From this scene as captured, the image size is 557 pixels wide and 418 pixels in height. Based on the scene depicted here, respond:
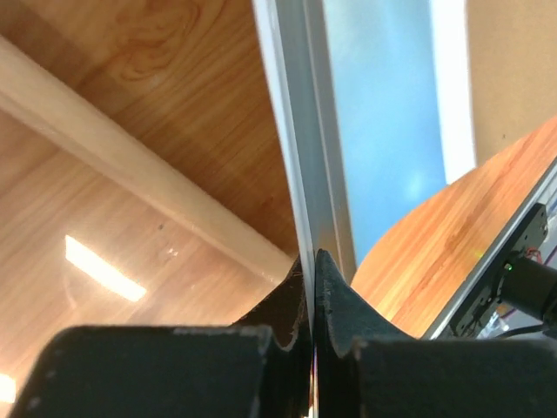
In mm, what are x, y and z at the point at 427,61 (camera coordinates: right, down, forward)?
(103, -102, 250)

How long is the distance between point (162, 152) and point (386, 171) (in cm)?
15.4

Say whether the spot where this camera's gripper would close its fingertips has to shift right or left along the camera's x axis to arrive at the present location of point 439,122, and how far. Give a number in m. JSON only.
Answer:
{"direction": "right", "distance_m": 0.110}

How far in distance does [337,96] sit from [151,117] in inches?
3.93

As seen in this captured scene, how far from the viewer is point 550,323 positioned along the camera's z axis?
36.5cm

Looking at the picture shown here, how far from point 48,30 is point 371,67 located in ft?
0.53

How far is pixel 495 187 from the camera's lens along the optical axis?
0.37 meters

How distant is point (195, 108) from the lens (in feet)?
0.61

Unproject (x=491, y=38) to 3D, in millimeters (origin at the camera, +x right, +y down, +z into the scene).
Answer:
(168, -135, 281)

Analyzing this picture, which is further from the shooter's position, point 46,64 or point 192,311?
point 192,311

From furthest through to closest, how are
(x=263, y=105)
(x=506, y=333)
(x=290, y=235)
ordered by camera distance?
1. (x=506, y=333)
2. (x=290, y=235)
3. (x=263, y=105)

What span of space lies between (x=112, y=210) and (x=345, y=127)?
13.4 cm

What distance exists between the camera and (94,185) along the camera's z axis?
175 mm

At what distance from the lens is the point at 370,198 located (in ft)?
0.86

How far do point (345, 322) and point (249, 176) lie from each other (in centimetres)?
14.7

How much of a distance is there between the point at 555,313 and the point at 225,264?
35.6 cm

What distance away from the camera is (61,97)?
14.2cm

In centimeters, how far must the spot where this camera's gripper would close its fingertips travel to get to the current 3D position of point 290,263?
8.4

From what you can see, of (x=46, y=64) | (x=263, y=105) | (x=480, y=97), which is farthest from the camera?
(x=480, y=97)

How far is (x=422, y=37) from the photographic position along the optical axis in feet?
0.79

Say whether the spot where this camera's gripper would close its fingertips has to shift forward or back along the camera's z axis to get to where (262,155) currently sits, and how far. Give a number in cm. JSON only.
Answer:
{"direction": "forward", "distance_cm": 6.6}

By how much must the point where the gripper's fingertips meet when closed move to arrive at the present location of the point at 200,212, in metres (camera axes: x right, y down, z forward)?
(-0.052, -0.017, 0.039)

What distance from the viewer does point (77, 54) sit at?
0.514 feet

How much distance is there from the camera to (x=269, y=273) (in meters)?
0.23

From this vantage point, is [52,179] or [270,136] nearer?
[52,179]

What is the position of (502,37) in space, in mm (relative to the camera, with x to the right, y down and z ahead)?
(182, -140, 288)

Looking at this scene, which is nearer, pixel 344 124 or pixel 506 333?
pixel 344 124
